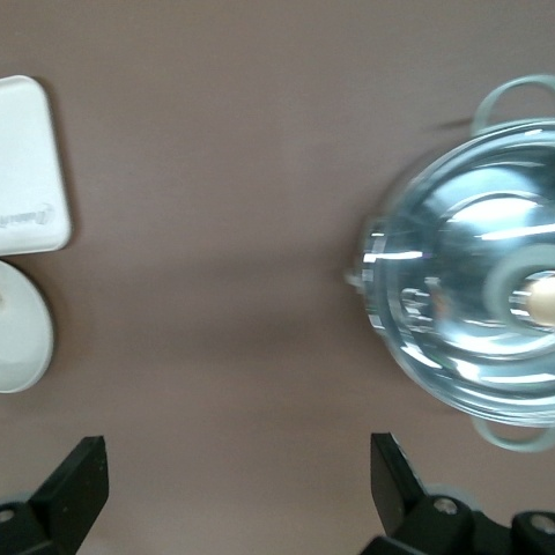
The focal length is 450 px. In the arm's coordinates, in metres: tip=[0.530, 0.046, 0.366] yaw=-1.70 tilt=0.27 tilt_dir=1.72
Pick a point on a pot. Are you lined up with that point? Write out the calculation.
Pot: at (495, 274)
Going straight down, the gripper lands at: (340, 271)
Offset right in the picture ≈ 0.129 m
Offset up in the picture ≈ 0.029 m
Picture right, in the arm's axes = (cos(yaw), sin(yaw)) = (cos(-1.70), sin(-1.70)) = (-0.129, -0.992)
Picture up, in the arm's axes = (-sin(yaw), cos(yaw)) = (0.992, -0.129)
Move = offset right × picture right + offset up × picture up = 0.129 × (-0.129, -0.992) + 0.029 × (0.992, -0.129) = (0.012, -0.132) m
Goal = tip + move = (0.530, 0.046) + (0.012, -0.132) = (0.542, -0.086) m
Distance to move = √(0.012² + (-0.132)²) = 0.133 m
Lined up (within 0.02 m)? 0.133 ≥ 0.02, so no
